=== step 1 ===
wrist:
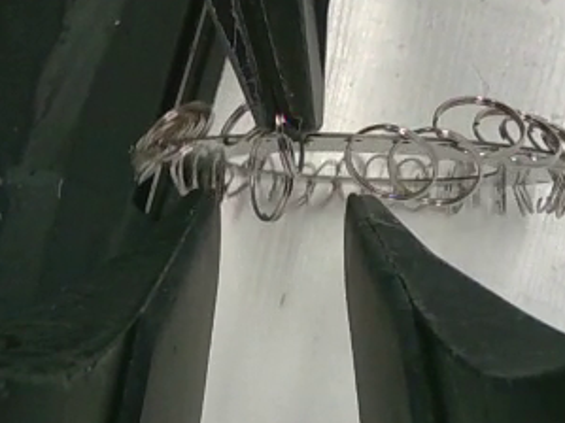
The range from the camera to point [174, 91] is 351 mm.
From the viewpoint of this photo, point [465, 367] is 66 mm away.
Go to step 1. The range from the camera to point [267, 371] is 333 mm.
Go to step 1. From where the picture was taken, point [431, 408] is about 67 mm away.
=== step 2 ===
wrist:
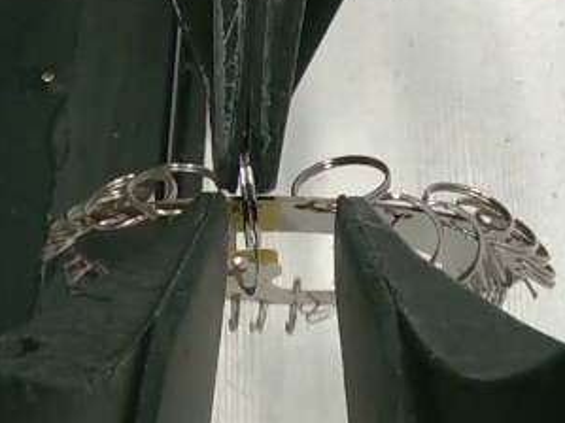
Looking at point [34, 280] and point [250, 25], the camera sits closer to point [250, 25].
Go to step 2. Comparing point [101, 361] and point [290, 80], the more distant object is point [290, 80].
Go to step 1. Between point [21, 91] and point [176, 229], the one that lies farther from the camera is point [21, 91].
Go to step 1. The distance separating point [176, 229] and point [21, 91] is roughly 275 mm.
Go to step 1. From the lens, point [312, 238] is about 330 mm away.
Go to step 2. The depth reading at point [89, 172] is 437 mm.
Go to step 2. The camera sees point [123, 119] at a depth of 445 mm.
